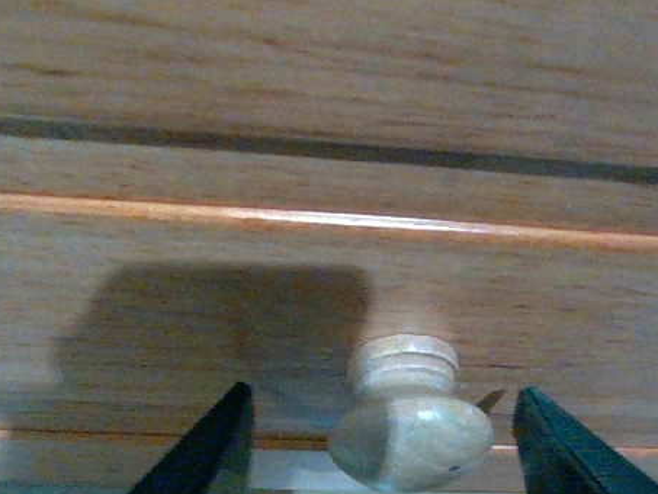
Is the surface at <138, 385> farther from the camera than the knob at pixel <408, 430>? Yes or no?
yes
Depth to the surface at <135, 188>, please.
6.7 centimeters
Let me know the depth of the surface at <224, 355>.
9.5 centimeters
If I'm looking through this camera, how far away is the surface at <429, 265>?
7.8 centimeters
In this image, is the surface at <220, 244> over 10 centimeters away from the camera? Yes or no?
no
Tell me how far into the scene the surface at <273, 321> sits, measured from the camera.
8.8 centimeters
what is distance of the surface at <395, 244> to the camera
7.5 centimeters
